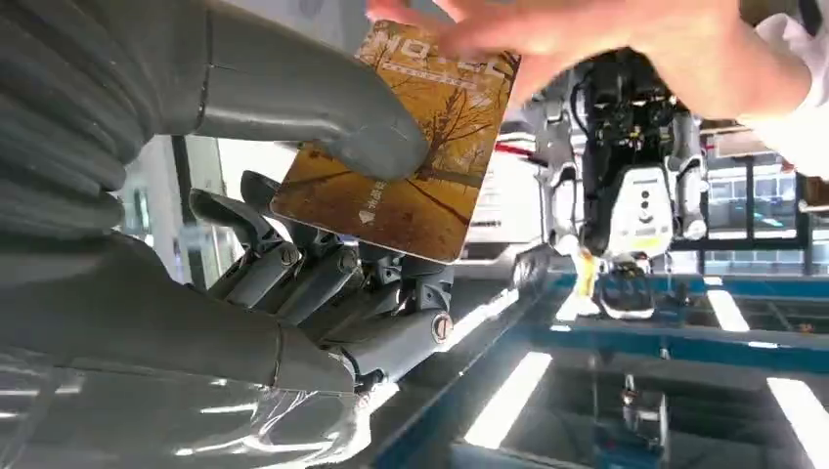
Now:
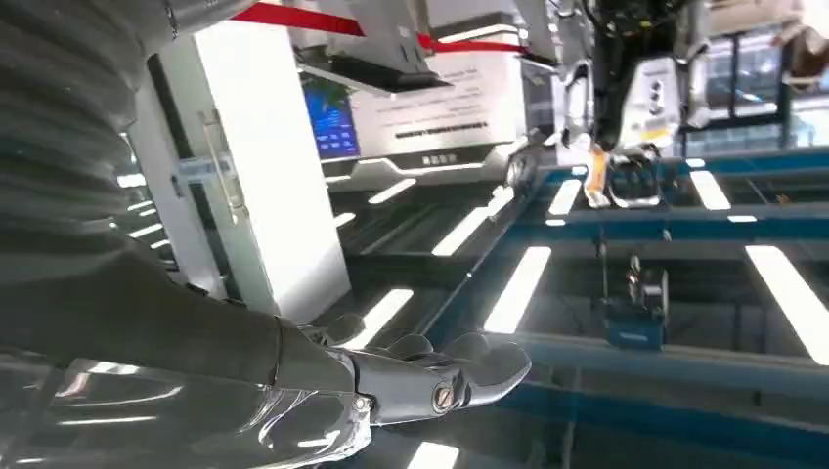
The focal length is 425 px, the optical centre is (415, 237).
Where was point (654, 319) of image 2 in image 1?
[650, 452]
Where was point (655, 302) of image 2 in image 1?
[651, 431]
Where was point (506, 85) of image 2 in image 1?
[521, 188]
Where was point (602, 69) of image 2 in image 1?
[591, 174]
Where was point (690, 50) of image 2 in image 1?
[682, 163]
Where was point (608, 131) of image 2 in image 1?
[596, 235]
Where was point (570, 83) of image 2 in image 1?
[556, 184]
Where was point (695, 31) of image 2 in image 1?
[686, 145]
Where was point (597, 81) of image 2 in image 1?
[587, 185]
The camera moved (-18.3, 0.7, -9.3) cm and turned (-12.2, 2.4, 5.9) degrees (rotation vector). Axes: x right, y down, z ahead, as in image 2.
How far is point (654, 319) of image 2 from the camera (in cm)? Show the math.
In image 1: (650, 452)
Lens distortion: small
Corrected for the turn = (650, 452) rotated by (12.2, -2.4, -5.9) degrees = (626, 324)
Shift in x = 626 - 654 = -28 px
Pixels from centre = 626 - 415 = 211 px
Depth = (focal length * move right - pixels from centre * move ahead) / shift = (425 * (-18.3) - 211 * (-9.3)) / (-28) = (-7777.5 - (-1962.3)) / (-28) = -5815.2 / (-28) = 207.7 cm
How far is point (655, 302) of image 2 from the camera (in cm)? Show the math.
In image 1: (651, 431)
Lens distortion: small
Corrected for the turn = (651, 431) rotated by (12.2, -2.4, -5.9) degrees = (627, 306)
Shift in x = 627 - 655 = -28 px
Pixels from centre = 627 - 415 = 212 px
Depth = (focal length * move right - pixels from centre * move ahead) / shift = (425 * (-18.3) - 212 * (-9.3)) / (-28) = (-7777.5 - (-1971.6)) / (-28) = -5805.9 / (-28) = 207.4 cm
